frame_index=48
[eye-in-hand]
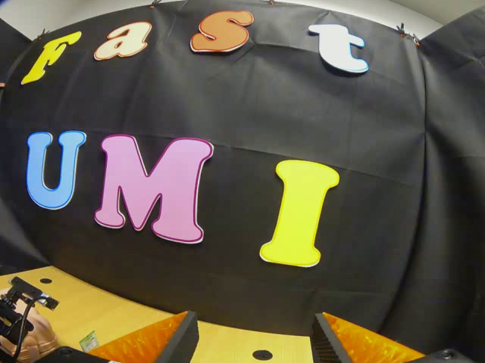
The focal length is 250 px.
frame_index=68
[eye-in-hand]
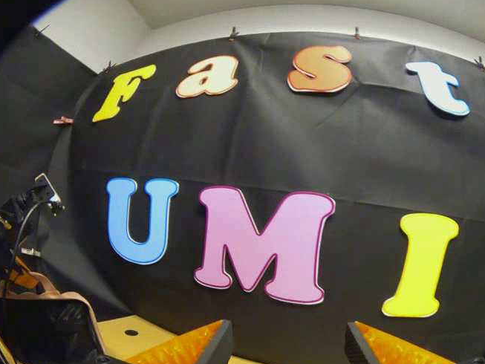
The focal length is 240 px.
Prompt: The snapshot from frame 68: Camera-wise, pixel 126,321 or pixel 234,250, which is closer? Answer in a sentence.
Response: Of pixel 126,321 and pixel 234,250, the lower depth value goes to pixel 234,250.

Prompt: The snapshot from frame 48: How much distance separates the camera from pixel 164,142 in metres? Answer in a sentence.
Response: Seen from the camera, pixel 164,142 lies at a depth of 0.64 metres.

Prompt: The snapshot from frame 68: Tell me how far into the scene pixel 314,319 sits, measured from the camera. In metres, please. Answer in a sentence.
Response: Relative to the camera, pixel 314,319 sits at a depth of 0.47 metres.

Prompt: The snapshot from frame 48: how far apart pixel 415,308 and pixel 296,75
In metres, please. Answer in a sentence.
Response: The Euclidean distance from pixel 415,308 to pixel 296,75 measures 0.86 metres.

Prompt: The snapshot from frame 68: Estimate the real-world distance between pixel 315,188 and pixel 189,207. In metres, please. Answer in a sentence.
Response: Pixel 315,188 and pixel 189,207 are 0.35 metres apart.

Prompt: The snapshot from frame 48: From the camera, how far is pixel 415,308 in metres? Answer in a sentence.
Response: Pixel 415,308 appears at a camera distance of 0.48 metres.

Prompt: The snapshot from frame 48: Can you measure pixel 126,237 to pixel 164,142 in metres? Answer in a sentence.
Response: The direct distance between pixel 126,237 and pixel 164,142 works out to 0.33 metres.

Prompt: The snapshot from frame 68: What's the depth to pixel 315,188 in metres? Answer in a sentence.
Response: The depth at pixel 315,188 is 0.55 metres.

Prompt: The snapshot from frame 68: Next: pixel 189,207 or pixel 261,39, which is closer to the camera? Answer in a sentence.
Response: Between pixel 261,39 and pixel 189,207, the nearer to the camera turns out to be pixel 189,207.

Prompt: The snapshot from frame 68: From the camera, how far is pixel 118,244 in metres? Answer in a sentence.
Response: The estimated depth of pixel 118,244 from the camera is 0.73 metres.

